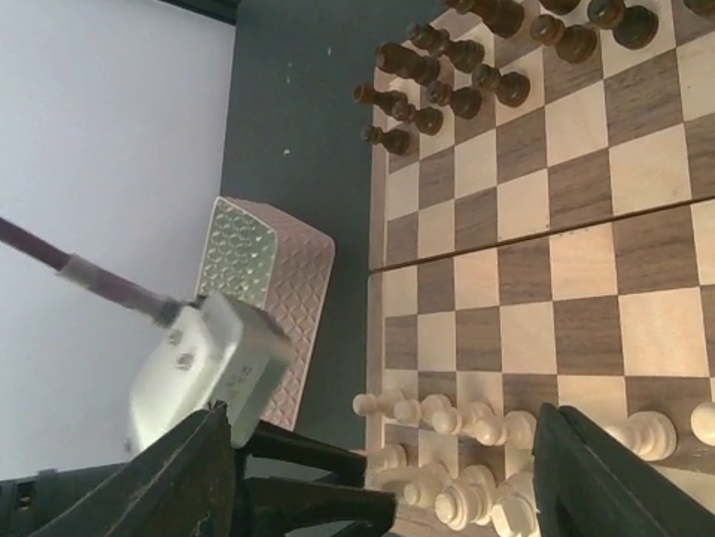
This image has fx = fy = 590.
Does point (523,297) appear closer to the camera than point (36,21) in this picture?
Yes.
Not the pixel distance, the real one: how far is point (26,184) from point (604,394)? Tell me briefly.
About 68.3 cm, straight-line.
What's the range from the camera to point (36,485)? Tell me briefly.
It's roughly 20.9 cm from the lens.
